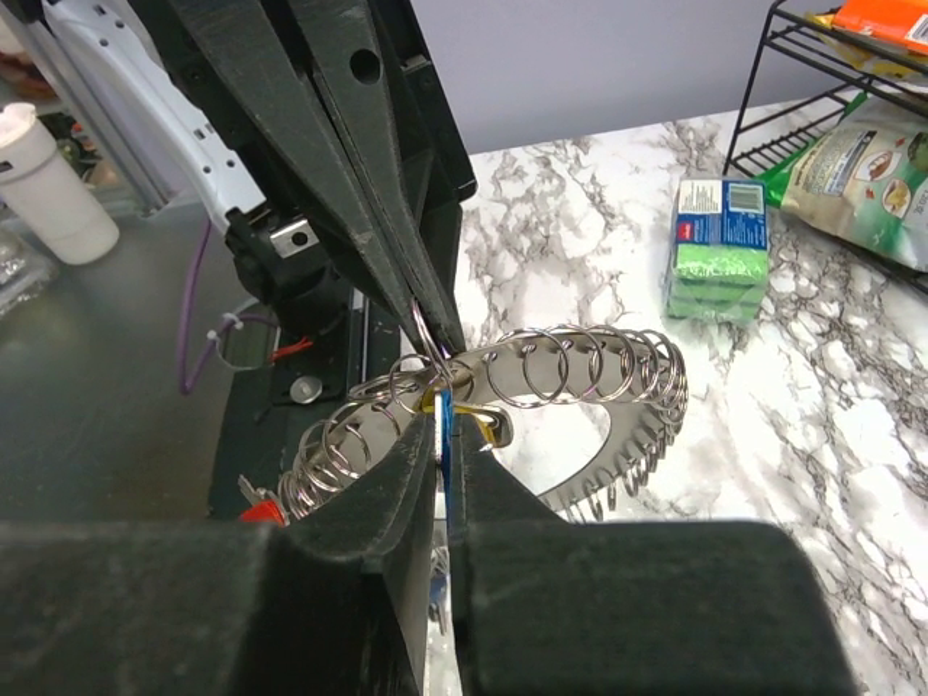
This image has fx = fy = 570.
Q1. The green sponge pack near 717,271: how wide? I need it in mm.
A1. 75 millimetres.

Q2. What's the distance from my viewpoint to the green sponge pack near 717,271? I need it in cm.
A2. 46.1 centimetres.

